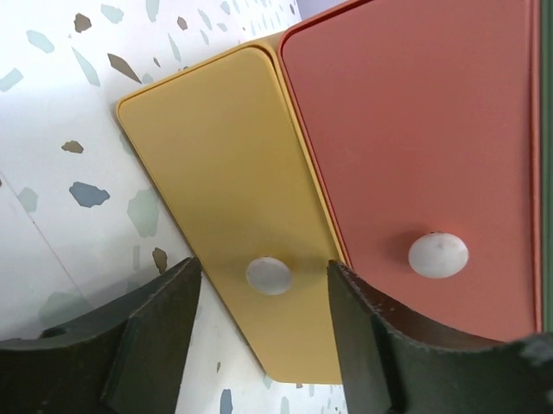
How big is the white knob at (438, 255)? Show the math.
Physical span ≈ 2.2 cm
Edges: (409, 255), (468, 255)
Span in the image = 468 − 409 = 59 px
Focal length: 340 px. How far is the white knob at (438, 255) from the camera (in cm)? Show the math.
Distance = focal length × physical span / span in the image = 340 × 2.2 / 59 = 12.7 cm
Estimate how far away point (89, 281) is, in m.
0.117
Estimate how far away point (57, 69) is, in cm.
12.1
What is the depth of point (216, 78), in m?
0.118
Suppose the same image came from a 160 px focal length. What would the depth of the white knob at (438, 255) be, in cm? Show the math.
Distance = focal length × physical span / span in the image = 160 × 2.2 / 59 = 6.0 cm
